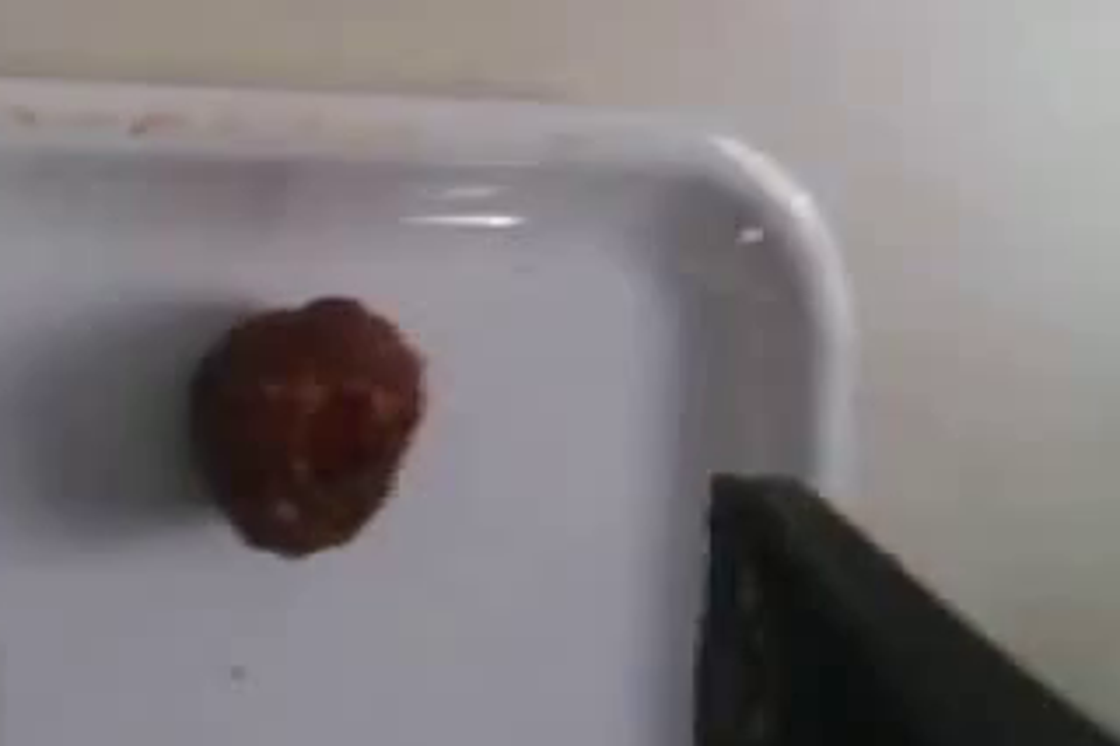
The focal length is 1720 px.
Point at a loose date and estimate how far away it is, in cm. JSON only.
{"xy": [313, 422], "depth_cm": 17.2}
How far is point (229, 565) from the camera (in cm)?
19.1
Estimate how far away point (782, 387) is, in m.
0.216
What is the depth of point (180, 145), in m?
0.178
